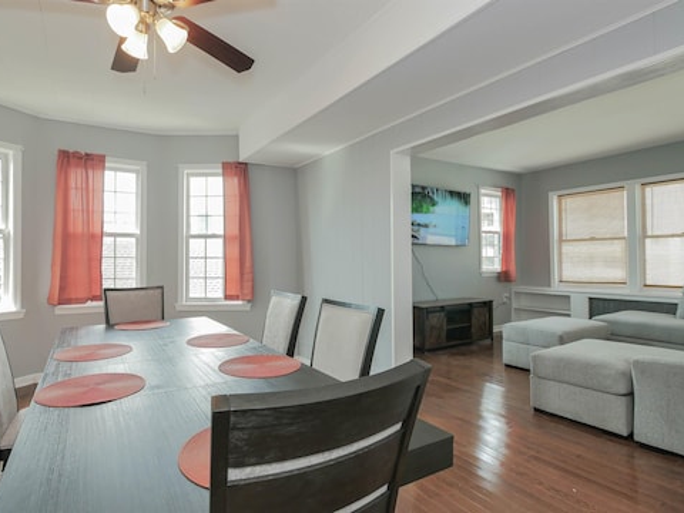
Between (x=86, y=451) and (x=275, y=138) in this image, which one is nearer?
(x=86, y=451)

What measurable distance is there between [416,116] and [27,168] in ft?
11.9

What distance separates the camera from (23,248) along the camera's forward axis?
11.6 feet

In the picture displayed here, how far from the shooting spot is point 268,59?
2864 millimetres

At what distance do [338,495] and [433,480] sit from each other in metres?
1.85

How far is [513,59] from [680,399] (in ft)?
7.19

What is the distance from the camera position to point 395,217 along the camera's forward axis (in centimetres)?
346

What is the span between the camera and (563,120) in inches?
173

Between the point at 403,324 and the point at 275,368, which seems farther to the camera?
the point at 403,324

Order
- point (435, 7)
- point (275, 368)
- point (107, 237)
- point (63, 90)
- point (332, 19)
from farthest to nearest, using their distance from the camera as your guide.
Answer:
point (107, 237) > point (63, 90) > point (332, 19) > point (435, 7) > point (275, 368)

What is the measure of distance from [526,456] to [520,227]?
5.07 m

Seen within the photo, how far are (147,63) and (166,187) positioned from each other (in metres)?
1.78

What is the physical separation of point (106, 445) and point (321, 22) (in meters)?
2.46

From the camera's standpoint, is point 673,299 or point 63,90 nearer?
point 63,90

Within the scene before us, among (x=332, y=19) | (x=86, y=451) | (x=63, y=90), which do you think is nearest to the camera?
(x=86, y=451)

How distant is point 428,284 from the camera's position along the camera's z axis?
18.9 ft

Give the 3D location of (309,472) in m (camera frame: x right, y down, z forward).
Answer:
(-0.05, 0.33, 0.60)

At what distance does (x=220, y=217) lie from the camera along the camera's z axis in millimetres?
4588

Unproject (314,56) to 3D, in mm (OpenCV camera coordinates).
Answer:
(-210, -1427, 2860)

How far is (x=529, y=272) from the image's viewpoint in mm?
6846

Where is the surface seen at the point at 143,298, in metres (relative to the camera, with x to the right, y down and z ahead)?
(-1.55, 0.33, 2.98)

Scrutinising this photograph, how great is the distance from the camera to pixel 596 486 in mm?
2260

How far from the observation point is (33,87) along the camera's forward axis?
3085mm
